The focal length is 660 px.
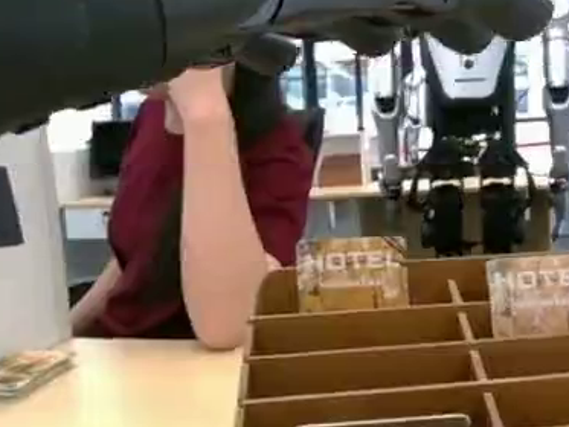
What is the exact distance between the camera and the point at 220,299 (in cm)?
69.9

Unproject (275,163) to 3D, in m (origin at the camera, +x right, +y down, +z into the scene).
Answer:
(-0.009, -0.065, 0.868)

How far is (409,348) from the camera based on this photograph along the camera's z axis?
29.6cm

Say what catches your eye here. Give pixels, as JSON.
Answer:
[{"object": "rack", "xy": [487, 426]}]

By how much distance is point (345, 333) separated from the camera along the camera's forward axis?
0.325 metres

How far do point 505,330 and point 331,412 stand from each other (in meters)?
0.094

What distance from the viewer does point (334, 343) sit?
32.6cm

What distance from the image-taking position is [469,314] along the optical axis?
1.023ft

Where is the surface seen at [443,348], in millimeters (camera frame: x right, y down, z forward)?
(73, 62, 292)

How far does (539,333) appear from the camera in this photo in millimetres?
299

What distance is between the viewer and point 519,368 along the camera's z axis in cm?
28.6

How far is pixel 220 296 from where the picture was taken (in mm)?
699
